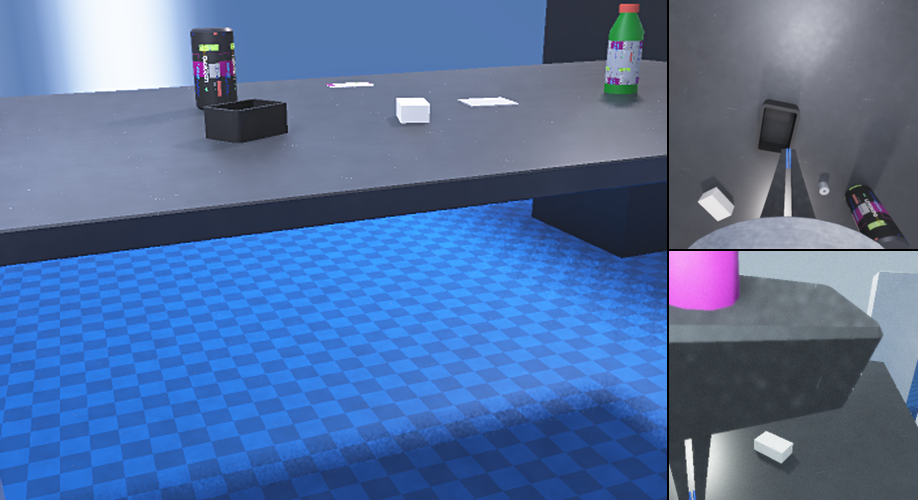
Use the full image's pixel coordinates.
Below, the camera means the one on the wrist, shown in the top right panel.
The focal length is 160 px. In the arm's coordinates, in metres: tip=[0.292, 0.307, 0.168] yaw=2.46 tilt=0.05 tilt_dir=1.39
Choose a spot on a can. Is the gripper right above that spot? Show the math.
Can: at (874, 218)
Spot straight below the gripper: (787, 109)
Error right in the picture ≈ 0.157 m
Error up in the picture ≈ -0.191 m
Picture right, in the arm's axes = (cos(yaw), sin(yaw)) = (cos(2.46), sin(2.46)) = (-0.777, 0.630)
Picture up, in the arm's axes = (-sin(yaw), cos(yaw)) = (-0.630, -0.777)
Move = error right × picture right + error up × picture up = 0.157 × (-0.777, 0.630) + (-0.191) × (-0.630, -0.777) = (-0.002, 0.247) m
New position = tip + move = (0.292, 0.307) + (-0.002, 0.247) = (0.290, 0.554) m
Distance to move = √((-0.002)² + 0.247²) = 0.247 m
Lined up (within 0.02 m)? 0.247 ≥ 0.02, so no
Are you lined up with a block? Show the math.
Block: at (716, 204)
Spot straight below the gripper: (787, 109)
Error right in the picture ≈ -0.155 m
Error up in the picture ≈ -0.223 m
Picture right, in the arm's axes = (cos(yaw), sin(yaw)) = (cos(2.46), sin(2.46)) = (-0.777, 0.630)
Picture up, in the arm's axes = (-sin(yaw), cos(yaw)) = (-0.630, -0.777)
Move = error right × picture right + error up × picture up = -0.155 × (-0.777, 0.630) + (-0.223) × (-0.630, -0.777) = (0.261, 0.076) m
New position = tip + move = (0.292, 0.307) + (0.261, 0.076) = (0.553, 0.383) m
Distance to move = √(0.261² + 0.076²) = 0.272 m
Lined up (within 0.02 m)? 0.272 ≥ 0.02, so no
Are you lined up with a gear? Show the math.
Gear: at (823, 187)
Spot straight below the gripper: (787, 109)
Error right in the picture ≈ 0.080 m
Error up in the picture ≈ -0.183 m
Picture right, in the arm's axes = (cos(yaw), sin(yaw)) = (cos(2.46), sin(2.46)) = (-0.777, 0.630)
Picture up, in the arm's axes = (-sin(yaw), cos(yaw)) = (-0.630, -0.777)
Move = error right × picture right + error up × picture up = 0.080 × (-0.777, 0.630) + (-0.183) × (-0.630, -0.777) = (0.053, 0.193) m
New position = tip + move = (0.292, 0.307) + (0.053, 0.193) = (0.345, 0.500) m
Distance to move = √(0.053² + 0.193²) = 0.200 m
Lined up (within 0.02 m)? 0.200 ≥ 0.02, so no
